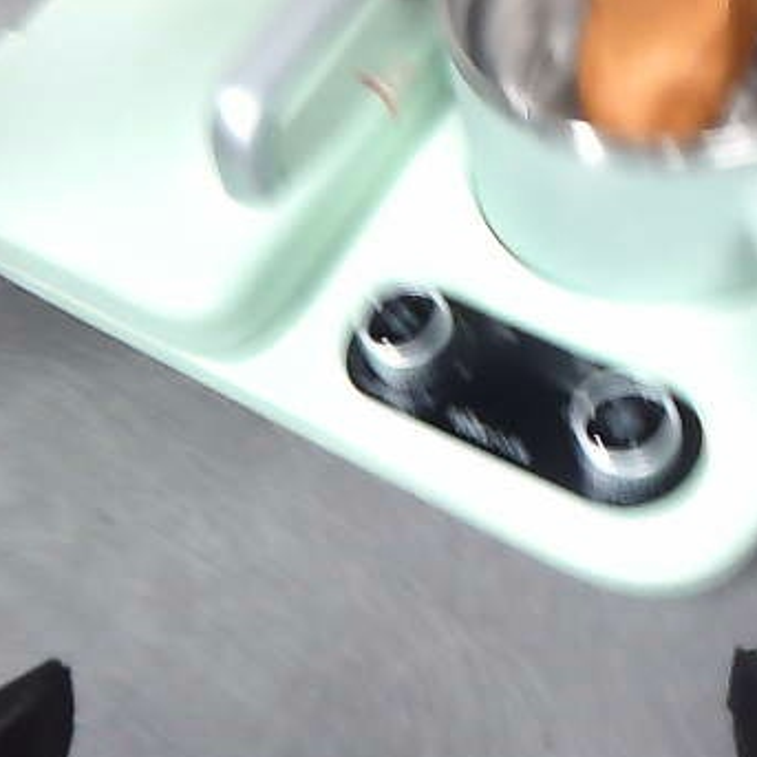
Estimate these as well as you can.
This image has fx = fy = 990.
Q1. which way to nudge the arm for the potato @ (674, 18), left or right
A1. right

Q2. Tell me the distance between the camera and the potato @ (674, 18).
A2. 0.302 m

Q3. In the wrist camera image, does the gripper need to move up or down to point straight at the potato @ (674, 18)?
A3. up

